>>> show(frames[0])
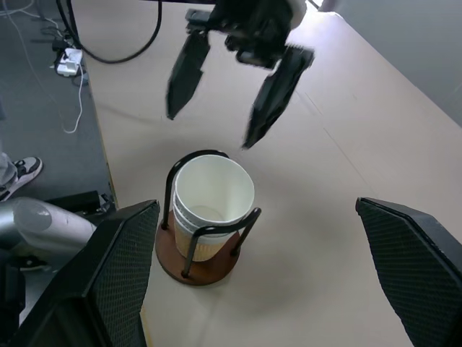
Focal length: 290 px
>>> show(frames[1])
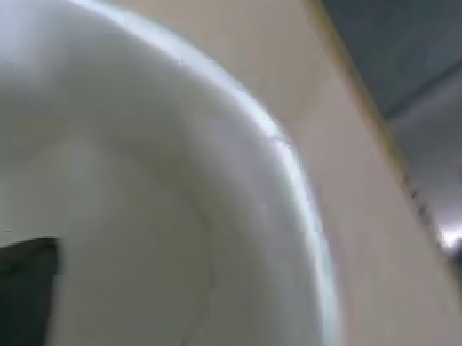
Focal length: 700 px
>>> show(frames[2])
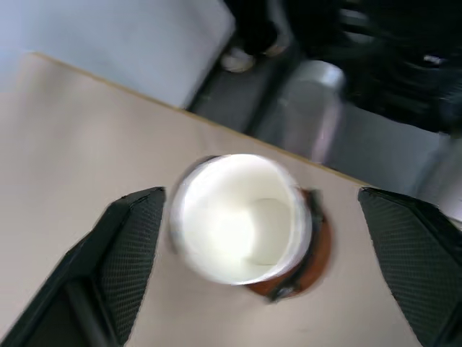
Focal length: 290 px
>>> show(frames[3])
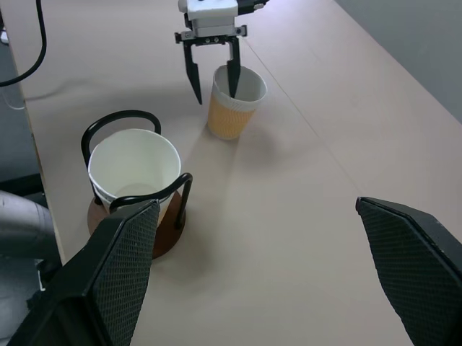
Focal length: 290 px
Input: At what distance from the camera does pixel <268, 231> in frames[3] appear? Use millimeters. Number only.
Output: 375
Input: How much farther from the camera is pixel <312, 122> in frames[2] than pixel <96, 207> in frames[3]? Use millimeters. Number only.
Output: 106
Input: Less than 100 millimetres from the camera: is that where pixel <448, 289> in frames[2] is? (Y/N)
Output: Y
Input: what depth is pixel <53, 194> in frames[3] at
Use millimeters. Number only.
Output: 320
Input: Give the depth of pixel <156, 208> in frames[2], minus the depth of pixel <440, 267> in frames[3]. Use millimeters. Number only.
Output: 33
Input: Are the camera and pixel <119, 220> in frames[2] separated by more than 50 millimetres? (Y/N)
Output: Y
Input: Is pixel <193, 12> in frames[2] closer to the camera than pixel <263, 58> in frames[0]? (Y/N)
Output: N
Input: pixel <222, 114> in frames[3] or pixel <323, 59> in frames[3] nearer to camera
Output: pixel <222, 114> in frames[3]
